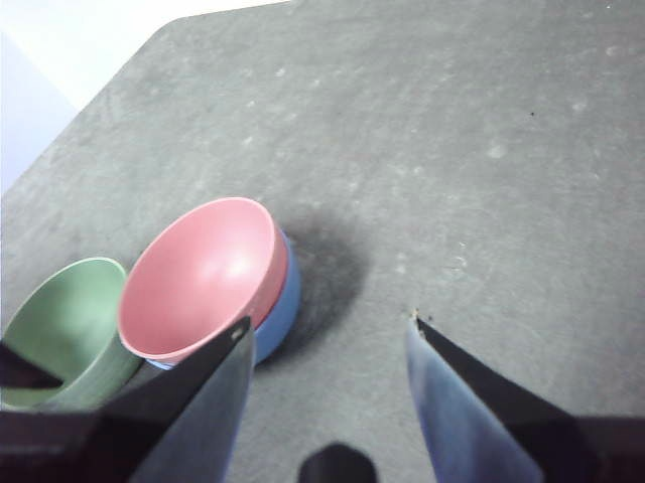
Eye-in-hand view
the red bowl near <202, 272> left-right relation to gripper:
left
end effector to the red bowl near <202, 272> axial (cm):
28.1
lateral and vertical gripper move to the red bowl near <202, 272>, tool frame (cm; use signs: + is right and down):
(-12.3, 11.4)
